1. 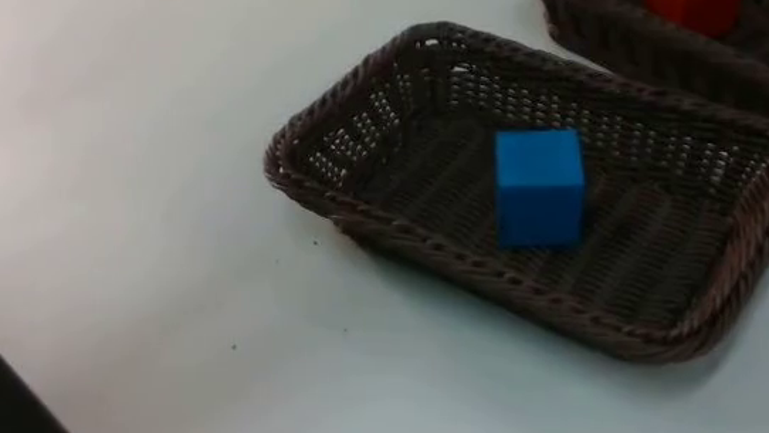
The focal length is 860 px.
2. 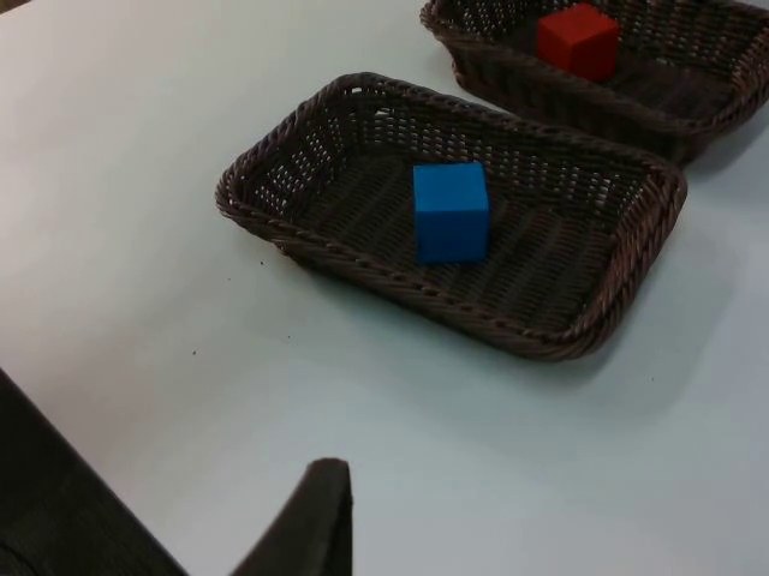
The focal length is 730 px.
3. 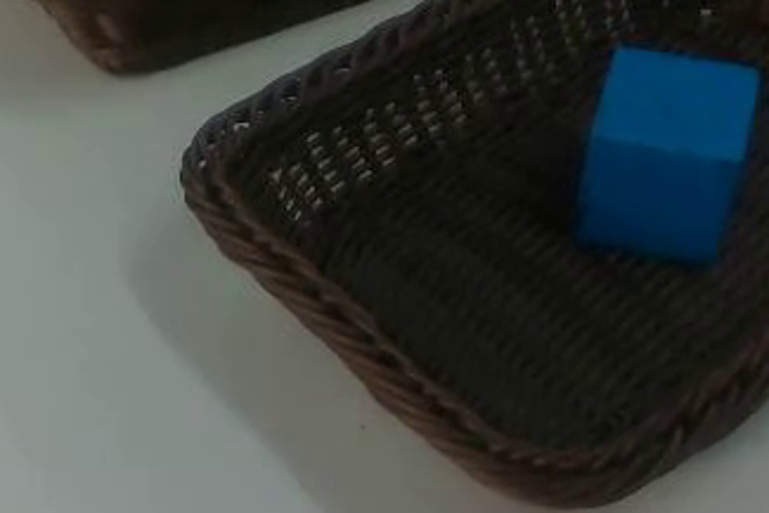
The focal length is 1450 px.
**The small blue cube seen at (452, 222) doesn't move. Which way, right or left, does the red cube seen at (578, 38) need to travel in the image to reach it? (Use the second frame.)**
Left

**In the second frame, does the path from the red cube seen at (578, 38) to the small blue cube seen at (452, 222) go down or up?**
Down

